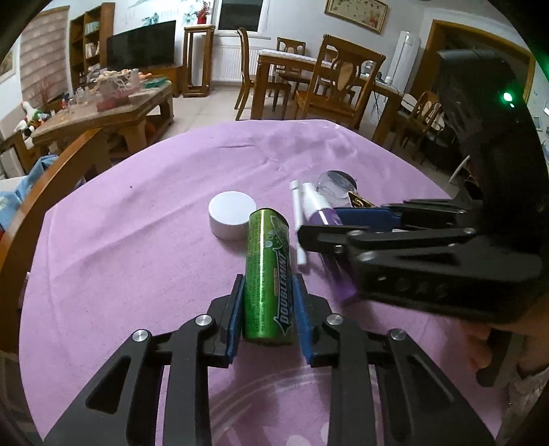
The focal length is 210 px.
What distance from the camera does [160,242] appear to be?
0.129 m

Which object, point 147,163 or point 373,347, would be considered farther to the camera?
point 147,163

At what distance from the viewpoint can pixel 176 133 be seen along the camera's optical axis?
1659mm

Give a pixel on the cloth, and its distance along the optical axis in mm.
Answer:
(137, 222), 133 mm

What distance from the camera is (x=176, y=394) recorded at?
0.134 feet

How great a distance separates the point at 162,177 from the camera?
0.164 metres

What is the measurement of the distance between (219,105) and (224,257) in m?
2.692

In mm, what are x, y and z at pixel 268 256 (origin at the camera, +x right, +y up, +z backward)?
(-2, -14, -112)

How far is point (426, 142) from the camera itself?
7.308 ft

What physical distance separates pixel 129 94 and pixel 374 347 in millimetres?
1855

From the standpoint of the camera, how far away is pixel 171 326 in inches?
3.91

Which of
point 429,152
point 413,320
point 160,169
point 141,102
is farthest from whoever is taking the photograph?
point 429,152

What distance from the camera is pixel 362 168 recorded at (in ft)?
0.784

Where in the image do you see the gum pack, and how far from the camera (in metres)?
(268,271), 0.106 metres

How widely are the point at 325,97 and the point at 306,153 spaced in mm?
1510

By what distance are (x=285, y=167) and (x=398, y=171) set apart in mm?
180

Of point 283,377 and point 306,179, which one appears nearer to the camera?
point 283,377

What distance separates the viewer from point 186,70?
220.5 centimetres

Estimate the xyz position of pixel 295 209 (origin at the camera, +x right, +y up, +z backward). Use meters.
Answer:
(0.018, 0.014, -0.151)

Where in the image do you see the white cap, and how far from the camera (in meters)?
[232,214], 0.138 meters
